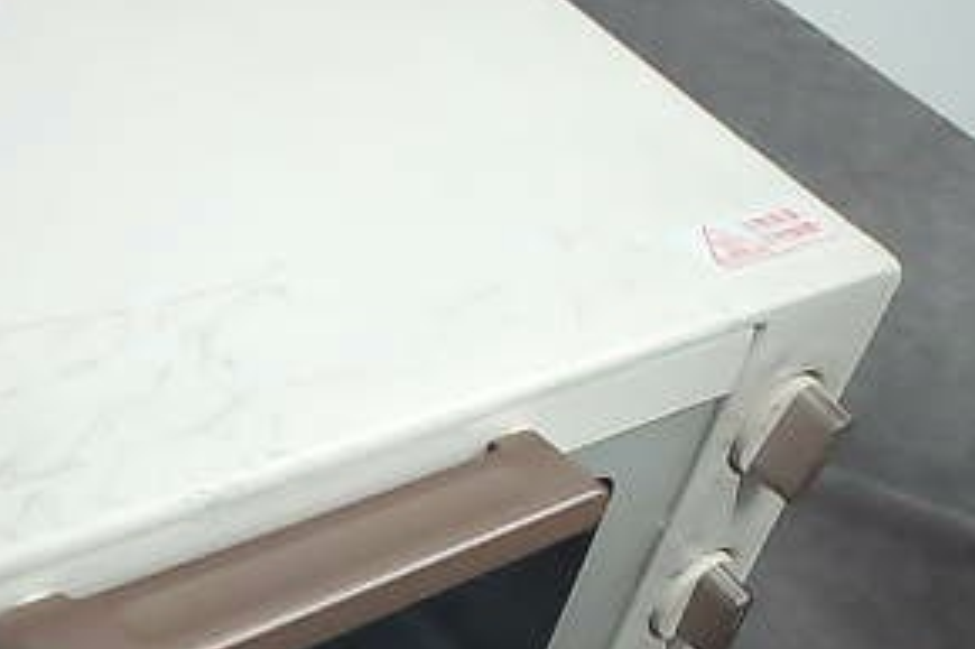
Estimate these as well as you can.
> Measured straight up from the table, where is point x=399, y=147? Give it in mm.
204
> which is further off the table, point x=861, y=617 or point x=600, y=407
point x=600, y=407
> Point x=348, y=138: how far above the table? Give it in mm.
204
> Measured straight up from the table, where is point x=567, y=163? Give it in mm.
206
